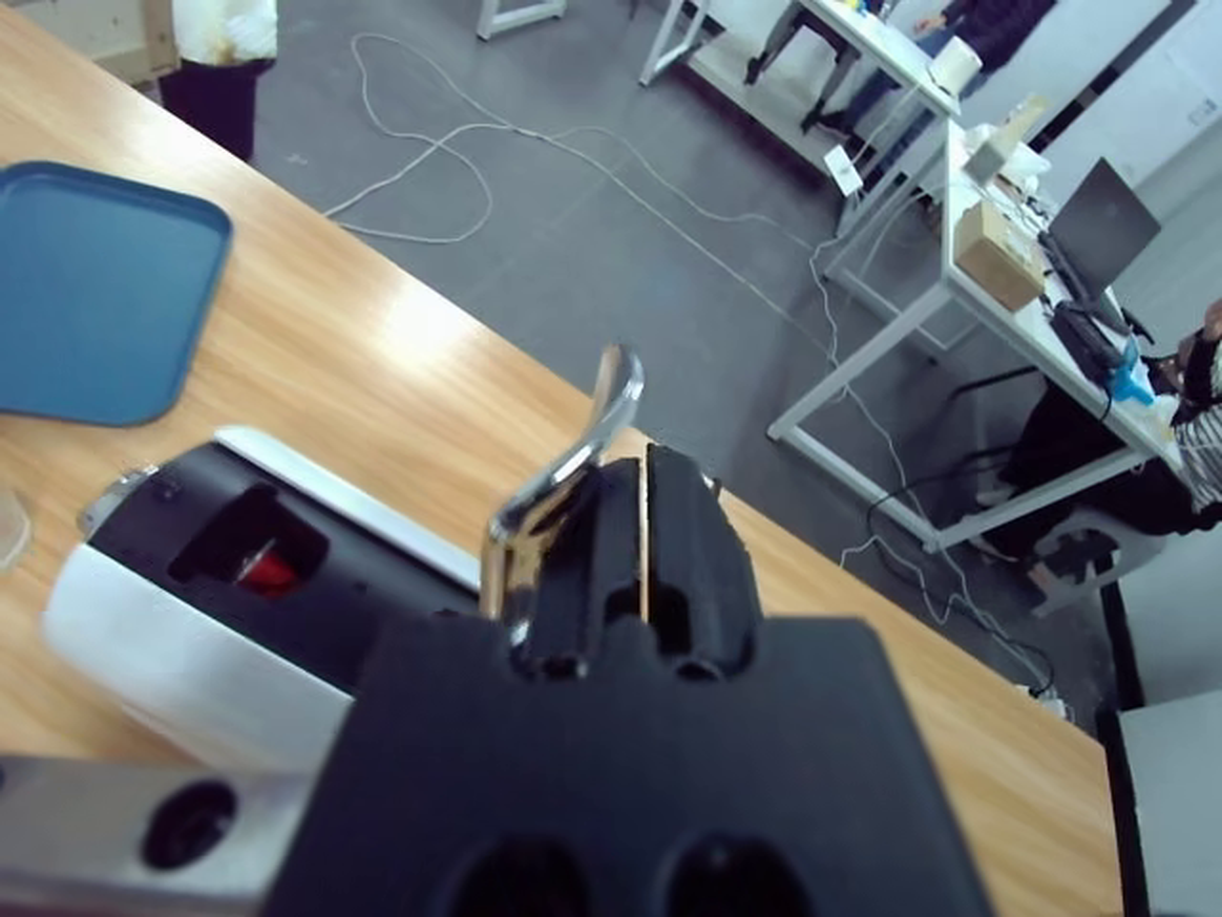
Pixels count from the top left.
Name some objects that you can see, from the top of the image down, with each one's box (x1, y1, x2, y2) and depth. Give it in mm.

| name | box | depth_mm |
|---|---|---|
| white desk | [689, 0, 960, 229] | 3239 |
| white desk | [768, 124, 1182, 550] | 1336 |
| black computer monitor | [1048, 159, 1161, 302] | 1622 |
| blue tray | [0, 162, 233, 426] | 411 |
| cardboard box | [955, 201, 1046, 311] | 1284 |
| white and black device | [44, 428, 479, 772] | 179 |
| clear plastic cup | [0, 483, 31, 573] | 321 |
| white stool | [1031, 508, 1165, 617] | 1934 |

